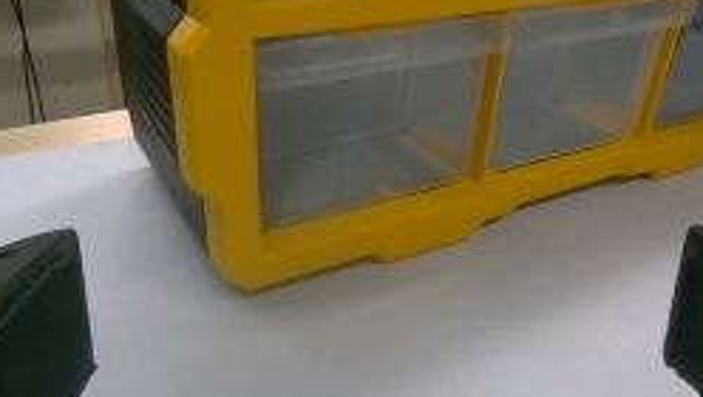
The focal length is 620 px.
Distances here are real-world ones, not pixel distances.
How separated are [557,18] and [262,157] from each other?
0.144m

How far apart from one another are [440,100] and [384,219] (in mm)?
58

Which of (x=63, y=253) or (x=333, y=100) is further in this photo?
(x=333, y=100)

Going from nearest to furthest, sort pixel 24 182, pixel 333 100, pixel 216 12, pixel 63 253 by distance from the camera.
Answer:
pixel 63 253 < pixel 216 12 < pixel 333 100 < pixel 24 182

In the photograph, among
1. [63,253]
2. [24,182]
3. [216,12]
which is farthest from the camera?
[24,182]

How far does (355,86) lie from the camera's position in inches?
9.77

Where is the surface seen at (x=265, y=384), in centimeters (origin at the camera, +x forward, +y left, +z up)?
(21.3, 3.0, -6.5)

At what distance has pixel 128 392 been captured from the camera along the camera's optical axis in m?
0.205

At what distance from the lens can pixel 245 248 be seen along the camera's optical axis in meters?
0.236

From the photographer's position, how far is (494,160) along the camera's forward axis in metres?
0.308

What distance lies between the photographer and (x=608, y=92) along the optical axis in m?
0.335

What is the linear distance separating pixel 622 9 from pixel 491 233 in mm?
120

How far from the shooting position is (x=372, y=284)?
26.6 cm

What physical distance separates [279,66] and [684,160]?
0.907ft

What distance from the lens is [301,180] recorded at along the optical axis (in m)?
0.254

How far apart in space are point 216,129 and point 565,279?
0.555 feet

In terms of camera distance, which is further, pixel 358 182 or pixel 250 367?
pixel 358 182

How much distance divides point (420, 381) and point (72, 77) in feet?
4.585

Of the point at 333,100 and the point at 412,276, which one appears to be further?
the point at 412,276

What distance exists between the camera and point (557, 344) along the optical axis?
0.241 meters

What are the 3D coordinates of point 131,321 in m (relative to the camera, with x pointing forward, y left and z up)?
(0.236, 0.086, -0.048)

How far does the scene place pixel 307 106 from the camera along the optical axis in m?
0.240

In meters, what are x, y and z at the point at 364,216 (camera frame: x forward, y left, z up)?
(0.272, -0.005, -0.008)
